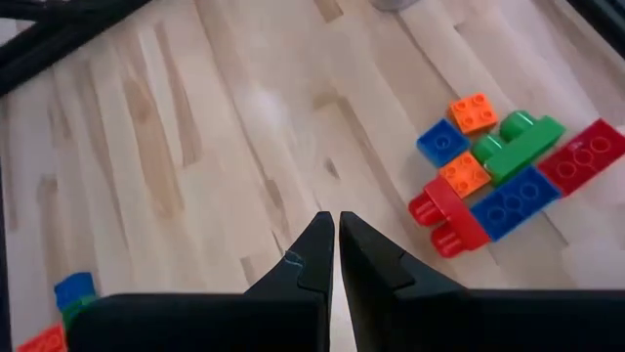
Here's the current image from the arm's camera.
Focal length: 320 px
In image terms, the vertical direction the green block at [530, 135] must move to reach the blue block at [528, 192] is down.
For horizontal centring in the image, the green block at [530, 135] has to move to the left.
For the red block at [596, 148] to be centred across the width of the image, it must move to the left.
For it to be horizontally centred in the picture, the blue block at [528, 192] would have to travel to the left.
